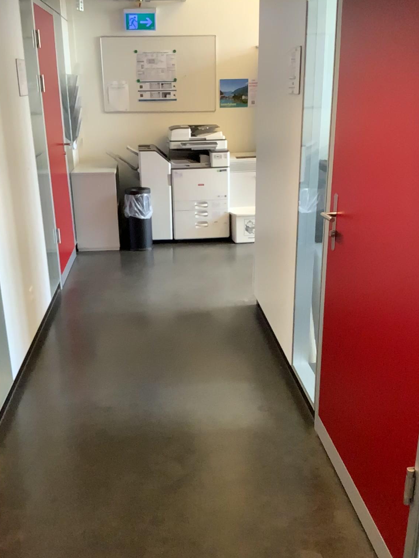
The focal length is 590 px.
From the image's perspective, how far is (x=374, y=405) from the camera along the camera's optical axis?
2009 millimetres

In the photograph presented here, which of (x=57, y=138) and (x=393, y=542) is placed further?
(x=57, y=138)

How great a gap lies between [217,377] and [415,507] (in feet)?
5.48

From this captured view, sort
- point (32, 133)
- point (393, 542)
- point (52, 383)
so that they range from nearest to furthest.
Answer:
point (393, 542) → point (52, 383) → point (32, 133)

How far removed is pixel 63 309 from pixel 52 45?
2.04m

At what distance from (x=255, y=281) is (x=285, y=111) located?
150 centimetres

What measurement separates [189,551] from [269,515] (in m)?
0.35

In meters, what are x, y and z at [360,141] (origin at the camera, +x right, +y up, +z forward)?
(0.52, 0.47, 2.03)

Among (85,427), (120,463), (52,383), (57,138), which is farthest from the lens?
(57,138)

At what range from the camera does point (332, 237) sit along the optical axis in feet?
7.99

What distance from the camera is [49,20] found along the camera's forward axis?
4.39 metres

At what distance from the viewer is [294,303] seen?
3.10 metres

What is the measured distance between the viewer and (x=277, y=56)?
3.03m

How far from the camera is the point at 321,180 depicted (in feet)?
8.81

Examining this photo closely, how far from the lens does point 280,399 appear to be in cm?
304

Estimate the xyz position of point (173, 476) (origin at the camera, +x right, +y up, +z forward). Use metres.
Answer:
(-0.15, -0.83, 2.43)

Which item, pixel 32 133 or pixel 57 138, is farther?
pixel 57 138

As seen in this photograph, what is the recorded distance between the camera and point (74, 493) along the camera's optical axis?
7.65 feet

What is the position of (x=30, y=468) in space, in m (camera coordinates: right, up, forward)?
(-0.77, -0.81, 2.49)

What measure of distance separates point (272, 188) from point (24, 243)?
1.46m

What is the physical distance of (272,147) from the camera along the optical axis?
3.26 m

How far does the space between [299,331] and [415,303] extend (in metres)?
1.48
